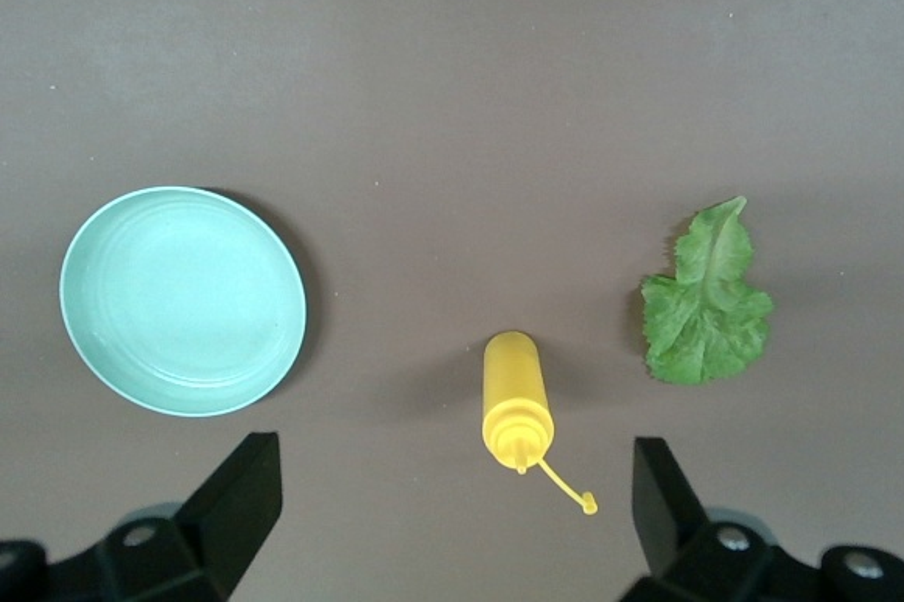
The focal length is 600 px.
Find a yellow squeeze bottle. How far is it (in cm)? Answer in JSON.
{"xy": [517, 402], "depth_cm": 39.1}
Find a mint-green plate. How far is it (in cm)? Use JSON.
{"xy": [182, 297], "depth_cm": 51.0}
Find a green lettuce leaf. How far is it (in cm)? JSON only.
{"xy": [710, 297], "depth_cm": 51.1}
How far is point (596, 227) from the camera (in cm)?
51.3
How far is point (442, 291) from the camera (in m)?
0.520
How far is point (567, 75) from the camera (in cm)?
48.6
